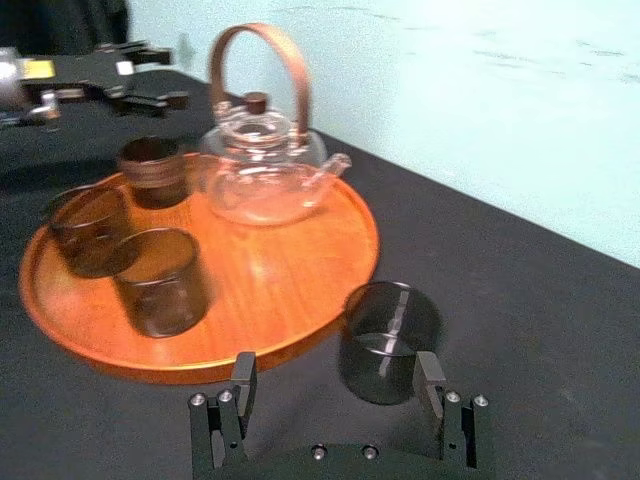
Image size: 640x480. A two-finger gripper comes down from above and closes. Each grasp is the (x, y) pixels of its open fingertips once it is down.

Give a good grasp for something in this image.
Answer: [[102, 300], [216, 266]]

